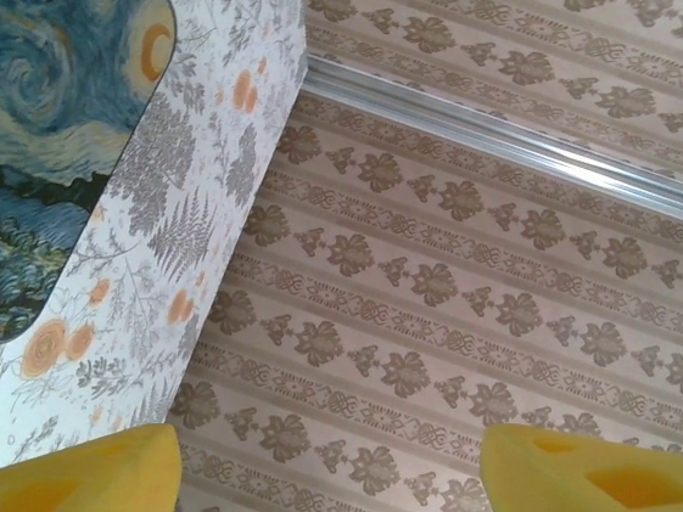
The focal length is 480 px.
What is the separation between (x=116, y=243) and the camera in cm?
34.1

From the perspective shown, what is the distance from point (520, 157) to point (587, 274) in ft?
0.693

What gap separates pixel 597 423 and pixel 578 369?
8.2 cm

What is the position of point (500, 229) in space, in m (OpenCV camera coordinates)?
(0.250, -0.042, 0.744)

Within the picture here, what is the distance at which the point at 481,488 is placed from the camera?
66.2cm

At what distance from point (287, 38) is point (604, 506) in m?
0.596

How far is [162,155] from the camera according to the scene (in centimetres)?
36.5

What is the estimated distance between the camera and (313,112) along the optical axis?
770mm

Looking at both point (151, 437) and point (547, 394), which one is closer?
point (151, 437)

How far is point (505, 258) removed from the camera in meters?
0.734

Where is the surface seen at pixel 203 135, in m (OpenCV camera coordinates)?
(-0.124, -0.109, 0.430)

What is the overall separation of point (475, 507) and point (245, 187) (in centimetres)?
54.7

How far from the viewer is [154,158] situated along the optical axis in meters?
0.355

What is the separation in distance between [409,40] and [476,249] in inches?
12.52

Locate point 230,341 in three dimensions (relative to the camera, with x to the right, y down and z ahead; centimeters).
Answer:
(-16.1, 12.4, 68.7)

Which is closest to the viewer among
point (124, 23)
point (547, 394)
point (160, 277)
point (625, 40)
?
point (124, 23)

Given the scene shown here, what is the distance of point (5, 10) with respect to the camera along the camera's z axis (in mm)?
106

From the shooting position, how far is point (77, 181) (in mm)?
152

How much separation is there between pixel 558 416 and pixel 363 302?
0.332m

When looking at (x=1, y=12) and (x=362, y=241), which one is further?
(x=362, y=241)

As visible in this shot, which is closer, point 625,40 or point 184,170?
point 184,170

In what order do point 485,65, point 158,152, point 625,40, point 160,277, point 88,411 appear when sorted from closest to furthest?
point 158,152
point 88,411
point 160,277
point 625,40
point 485,65

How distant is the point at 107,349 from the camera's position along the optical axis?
0.385 meters
